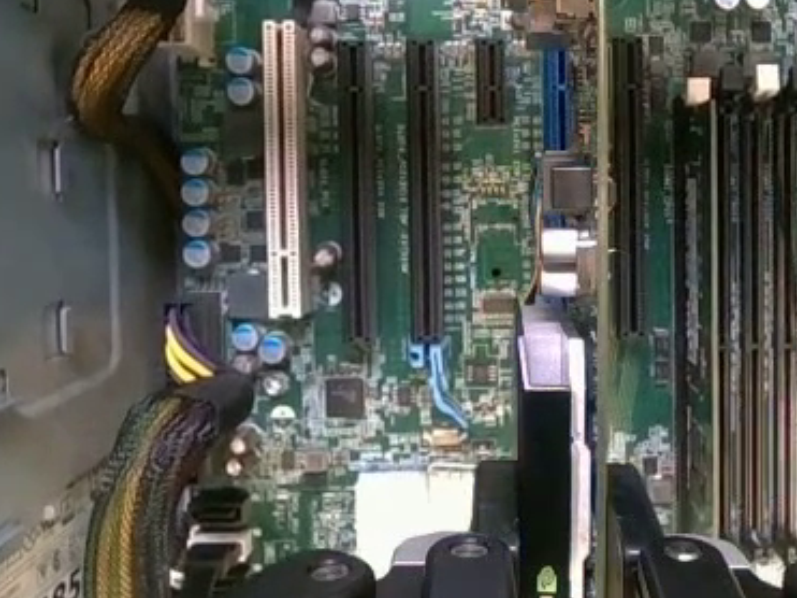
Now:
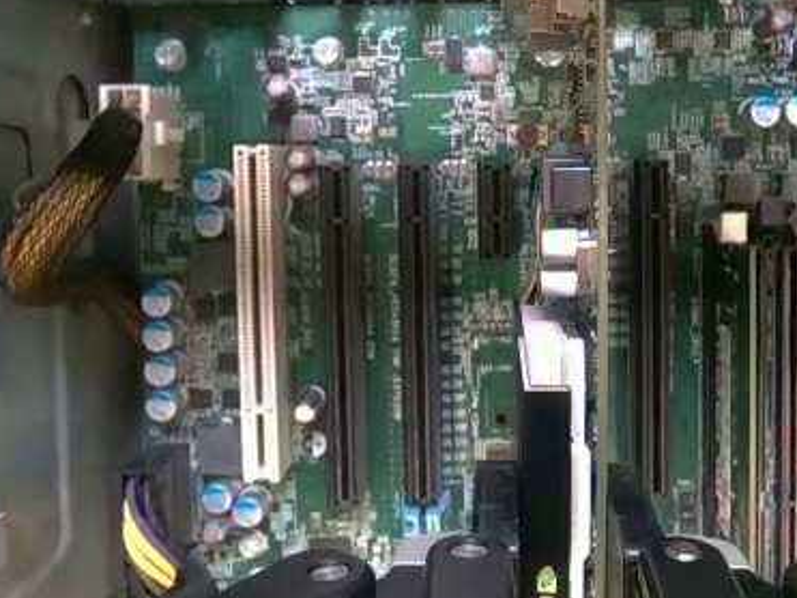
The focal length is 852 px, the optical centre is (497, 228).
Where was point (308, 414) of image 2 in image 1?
[326, 259]
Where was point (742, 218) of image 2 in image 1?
[705, 82]
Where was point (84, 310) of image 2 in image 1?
[129, 165]
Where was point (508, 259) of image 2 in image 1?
[502, 125]
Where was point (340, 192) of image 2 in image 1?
[356, 64]
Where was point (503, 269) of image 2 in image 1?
[498, 137]
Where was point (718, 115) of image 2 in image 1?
[687, 2]
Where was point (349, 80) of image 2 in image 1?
out of view
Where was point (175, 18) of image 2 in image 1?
out of view
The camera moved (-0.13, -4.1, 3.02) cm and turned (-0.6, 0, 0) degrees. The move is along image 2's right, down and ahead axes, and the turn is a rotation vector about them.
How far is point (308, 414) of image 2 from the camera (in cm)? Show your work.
Match in image 1: (326, 259)
Lens distortion: small
Corrected for the turn = (326, 259) rotated by (0.6, 0, 0) degrees = (326, 250)
Shift in y = 250 - 414 = -164 px
Pixels from centre = 250 - 228 = 22 px
Depth = (focal length · move down - pixels from centre · move ahead) / shift = (852 · (-4.1) - 22 · 3.02) / (-164) = (-3493.2 - 66.44) / (-164) = -3559.64 / (-164) = 21.7 cm
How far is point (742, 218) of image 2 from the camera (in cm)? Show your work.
Match in image 1: (705, 82)
Lens distortion: small
Corrected for the turn = (705, 82) rotated by (0.6, 0, 0) degrees = (705, 73)
Shift in y = 73 - 218 = -145 px
Pixels from centre = 73 - 228 = -155 px
Depth = (focal length · move down - pixels from centre · move ahead) / shift = (852 · (-4.1) - (-155) · 3.02) / (-145) = (-3493.2 - (-468.1)) / (-145) = -3025.1 / (-145) = 20.9 cm
